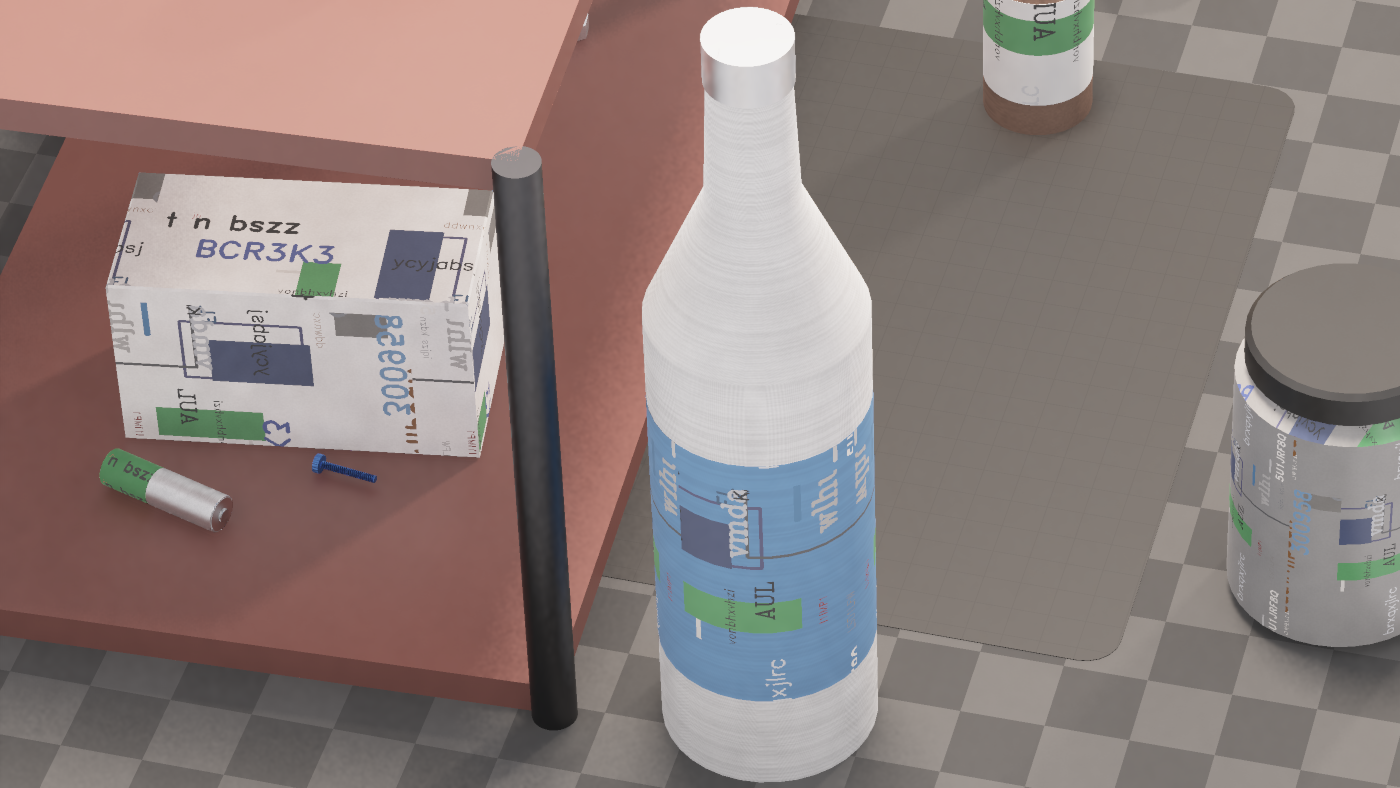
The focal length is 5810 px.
> Distance of the bolt at (322, 465) relative to the battery at (166, 490)?
Roughly 0.2 ft in a straight line.
> camera to the bolt at (322, 465) distance pls
About 6.9 ft from the camera.
> Calculate the distance from the box at (307, 314) to the bottle at (761, 441).
Just about 0.8 ft.
> Tell me how far it is between point (216, 469) and point (44, 511).
Somewhere around 0.2 ft.
> Please report the distance between the lens and the bottle at (761, 441).
6.3 ft, roughly.
> Give me the range from the camera to the battery at (166, 490).
The depth is 6.9 ft.
> I'd like to know the distance between point (719, 757) and point (586, 181).
roughly 1.0 ft
